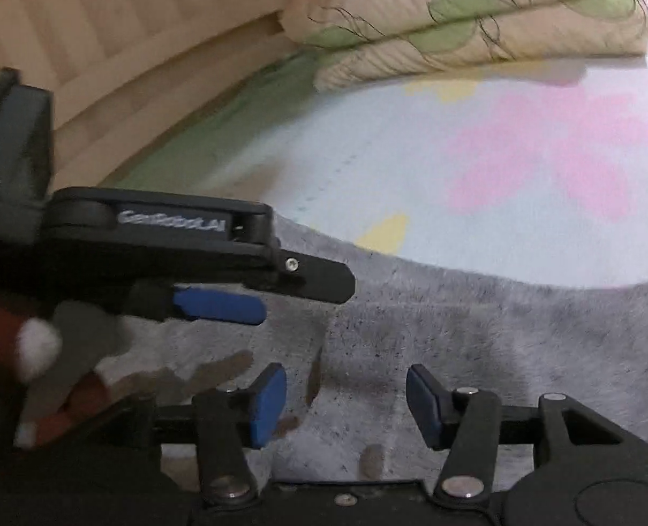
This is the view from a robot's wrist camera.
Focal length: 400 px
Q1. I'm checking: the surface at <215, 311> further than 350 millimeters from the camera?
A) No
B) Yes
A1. A

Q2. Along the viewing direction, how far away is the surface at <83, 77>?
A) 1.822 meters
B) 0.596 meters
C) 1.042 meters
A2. B

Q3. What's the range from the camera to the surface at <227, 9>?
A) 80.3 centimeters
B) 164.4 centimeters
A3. A

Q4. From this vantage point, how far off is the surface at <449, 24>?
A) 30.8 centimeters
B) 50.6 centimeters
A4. B

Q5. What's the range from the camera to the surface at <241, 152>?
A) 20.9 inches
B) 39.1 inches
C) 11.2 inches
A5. A

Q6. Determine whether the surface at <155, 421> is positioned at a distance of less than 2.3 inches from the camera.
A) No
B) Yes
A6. A

